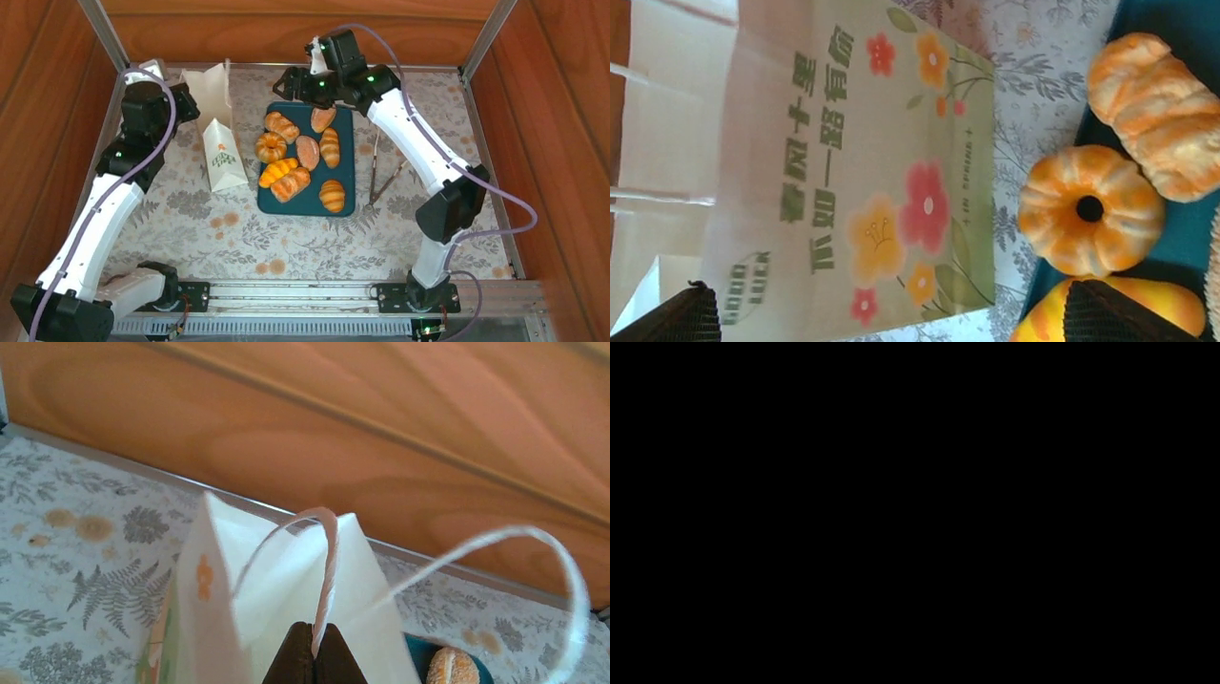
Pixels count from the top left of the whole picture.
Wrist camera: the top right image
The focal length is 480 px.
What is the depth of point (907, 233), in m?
0.31
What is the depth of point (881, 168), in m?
0.29
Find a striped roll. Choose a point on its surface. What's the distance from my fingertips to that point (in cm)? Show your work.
Where the fingertips would meet: at (893, 307), depth ≈ 9.6 cm
Striped roll: at (1170, 113), depth ≈ 28.3 cm
Forward = object depth − fingertip depth = 28.3 − 9.6 = 18.7 cm
Right of the fingertips ≈ 16.9 cm
Down from the fingertips ≈ -5.3 cm
Total distance = √(forward² + right² + down²) = √(18.7² + 16.9² + (-5.3)²) = 25.8 cm
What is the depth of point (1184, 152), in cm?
27.5
